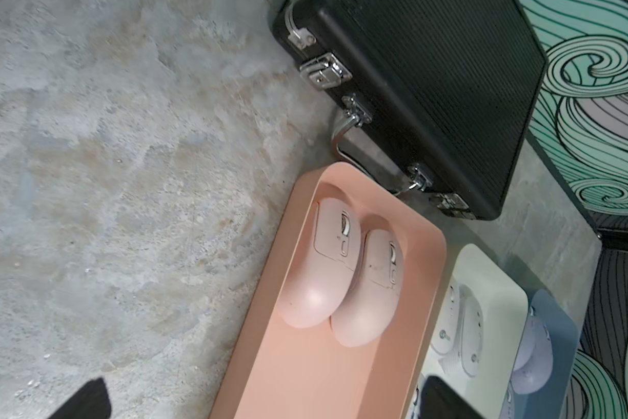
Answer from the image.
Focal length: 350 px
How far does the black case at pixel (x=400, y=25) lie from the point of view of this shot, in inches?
10.9 in.

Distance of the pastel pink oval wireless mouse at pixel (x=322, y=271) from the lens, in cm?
28.5 cm.

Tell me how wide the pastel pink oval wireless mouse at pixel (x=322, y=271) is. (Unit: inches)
2.2 in.

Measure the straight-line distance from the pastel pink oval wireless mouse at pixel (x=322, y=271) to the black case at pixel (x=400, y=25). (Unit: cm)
19.6 cm.

